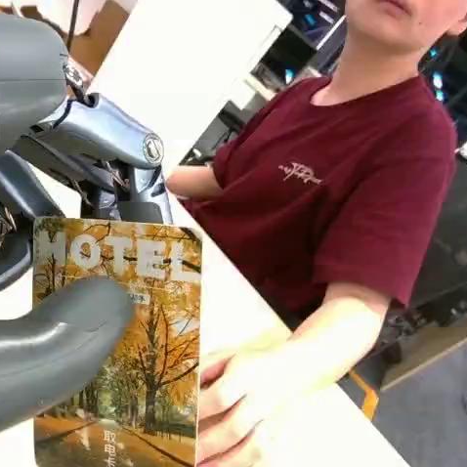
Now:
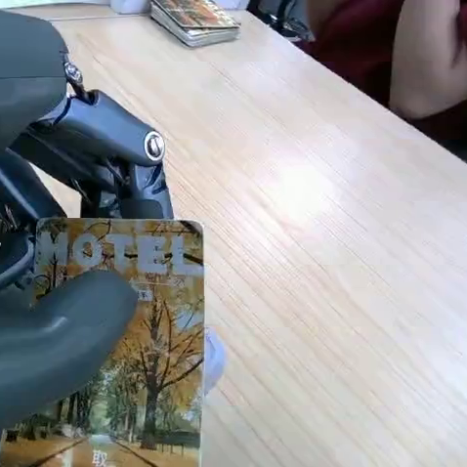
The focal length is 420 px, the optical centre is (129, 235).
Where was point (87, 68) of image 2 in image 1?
hidden
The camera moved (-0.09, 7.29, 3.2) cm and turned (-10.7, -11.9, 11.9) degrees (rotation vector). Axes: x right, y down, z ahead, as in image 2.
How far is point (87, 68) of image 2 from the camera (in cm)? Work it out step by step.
Match in image 1: hidden, so can't triangulate
Depth ≈ 28.4 cm
